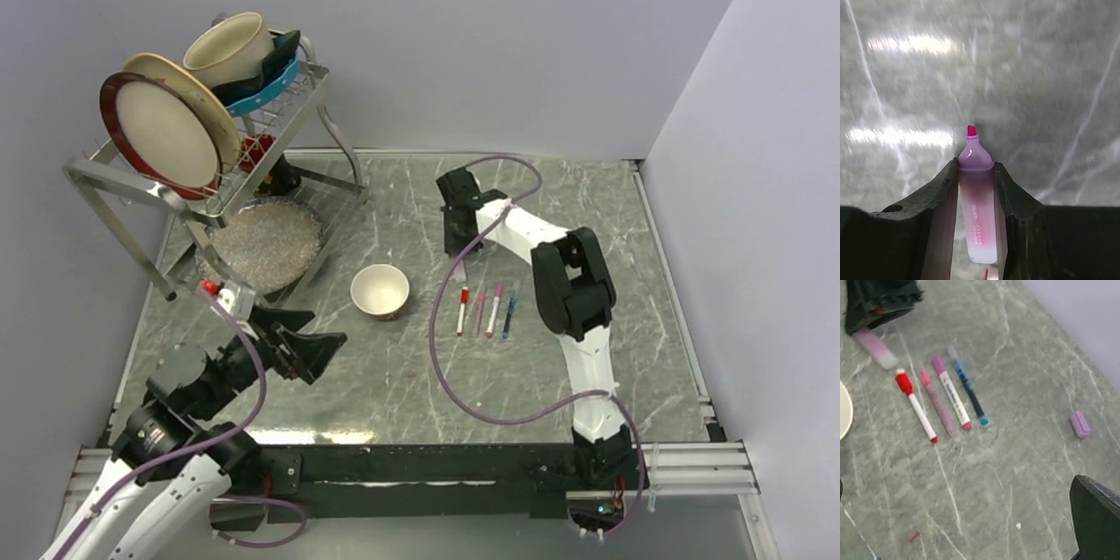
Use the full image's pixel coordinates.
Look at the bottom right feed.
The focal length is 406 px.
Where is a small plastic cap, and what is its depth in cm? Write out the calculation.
Pixel: (1081, 424)
Edges: (1074, 411), (1084, 437)
Apparent size = sqrt((1084 - 1074)^2 + (437 - 411)^2) = 28 px
Physical size: about 4.7 cm
Depth = focal length * physical size / apparent size = 406 * 4.7 / 28 = 68.2 cm
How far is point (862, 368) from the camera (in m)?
0.51
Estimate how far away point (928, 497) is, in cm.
45.5
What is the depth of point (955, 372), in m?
0.59
